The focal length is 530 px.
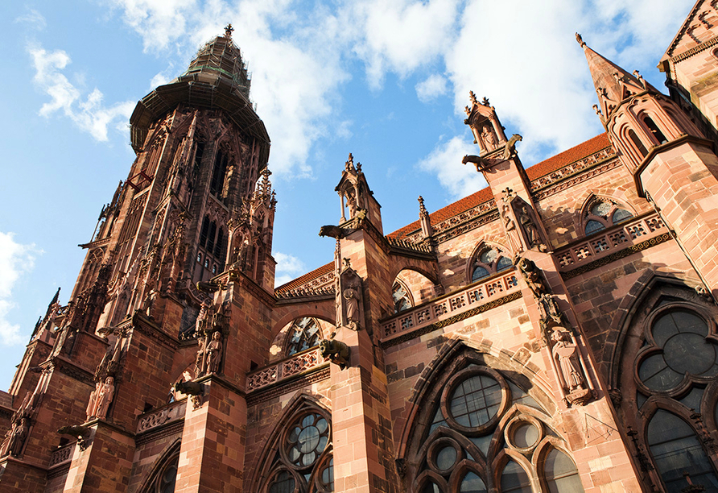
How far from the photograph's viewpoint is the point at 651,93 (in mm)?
10461

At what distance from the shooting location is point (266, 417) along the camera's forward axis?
37.2ft

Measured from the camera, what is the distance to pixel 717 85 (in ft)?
33.4

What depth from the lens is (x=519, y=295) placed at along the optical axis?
9.63 m

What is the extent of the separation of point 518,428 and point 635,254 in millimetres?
3539

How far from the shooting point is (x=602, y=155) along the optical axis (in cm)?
1519

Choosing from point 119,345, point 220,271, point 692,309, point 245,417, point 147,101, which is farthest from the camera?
point 147,101

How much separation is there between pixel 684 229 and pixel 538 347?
9.58 feet

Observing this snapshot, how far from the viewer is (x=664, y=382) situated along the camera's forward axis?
306 inches

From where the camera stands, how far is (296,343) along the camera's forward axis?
17.4 m

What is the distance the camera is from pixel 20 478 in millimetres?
14305

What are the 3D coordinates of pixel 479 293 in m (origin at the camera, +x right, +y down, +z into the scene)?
(2.35, 0.92, 10.30)

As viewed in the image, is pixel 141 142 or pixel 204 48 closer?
pixel 141 142

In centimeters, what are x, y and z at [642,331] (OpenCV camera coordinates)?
(446, 134, 830)

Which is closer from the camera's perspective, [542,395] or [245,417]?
[542,395]

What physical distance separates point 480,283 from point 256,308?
244 inches

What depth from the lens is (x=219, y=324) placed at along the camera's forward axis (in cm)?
1236

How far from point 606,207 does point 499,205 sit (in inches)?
198

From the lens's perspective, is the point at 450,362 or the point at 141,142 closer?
the point at 450,362

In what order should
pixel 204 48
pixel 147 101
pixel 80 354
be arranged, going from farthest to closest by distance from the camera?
pixel 204 48 → pixel 147 101 → pixel 80 354

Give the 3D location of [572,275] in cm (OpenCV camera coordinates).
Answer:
(381, 51, 941)

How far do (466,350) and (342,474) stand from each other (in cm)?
312

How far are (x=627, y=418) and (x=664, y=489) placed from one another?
981mm
